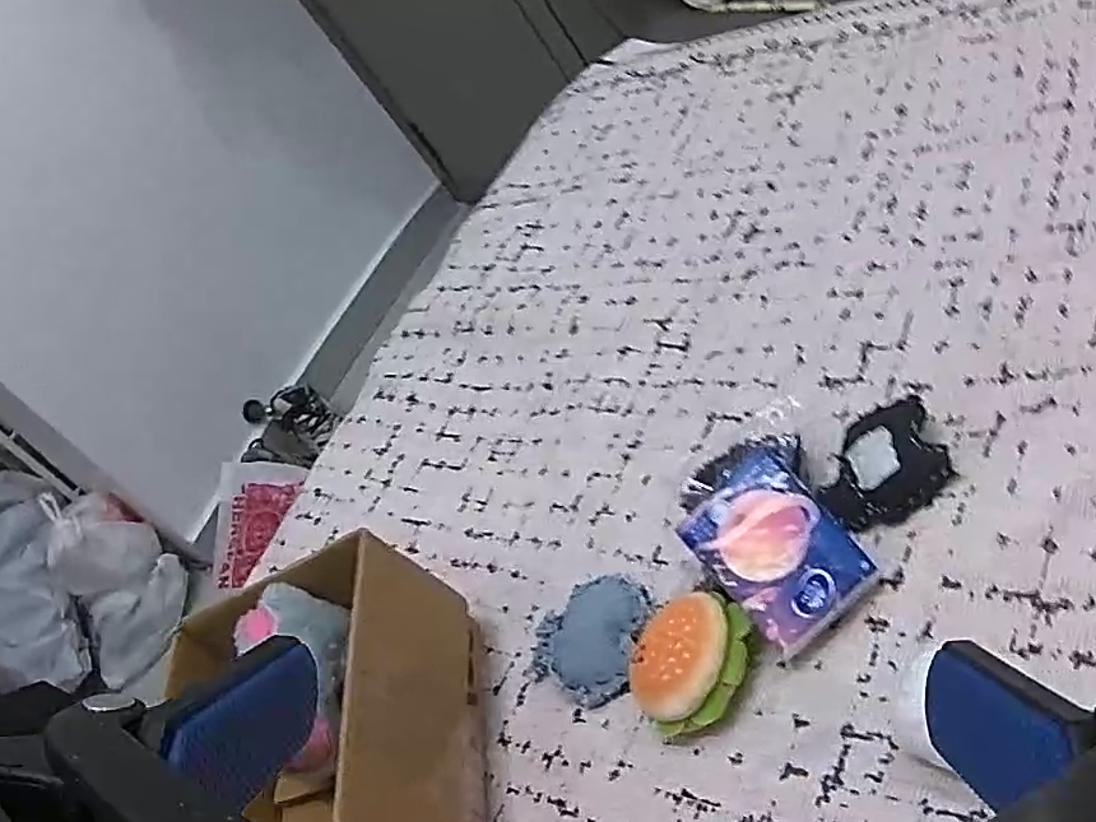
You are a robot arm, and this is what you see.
Operator: what sideways direction should the blue packet move in to be centred in the image horizontally?
Robot: left
Operator: So the gripper opens to 3.3cm. Is the blue packet narrow enough for it? (yes/no)
Robot: no
